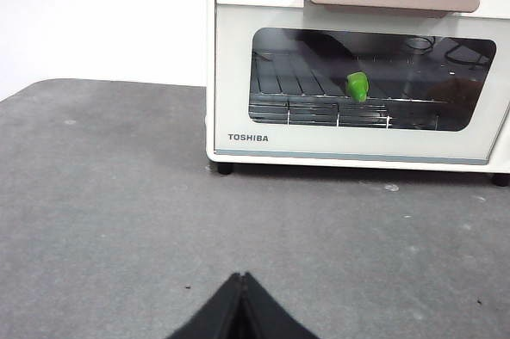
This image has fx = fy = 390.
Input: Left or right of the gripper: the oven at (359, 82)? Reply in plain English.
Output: Right.
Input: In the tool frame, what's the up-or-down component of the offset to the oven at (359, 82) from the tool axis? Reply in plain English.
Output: Around 0.052 metres up, I think.
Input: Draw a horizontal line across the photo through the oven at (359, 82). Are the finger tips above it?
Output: No.
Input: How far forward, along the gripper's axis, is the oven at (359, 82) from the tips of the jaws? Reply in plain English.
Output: 0.290 metres from the fingertips.
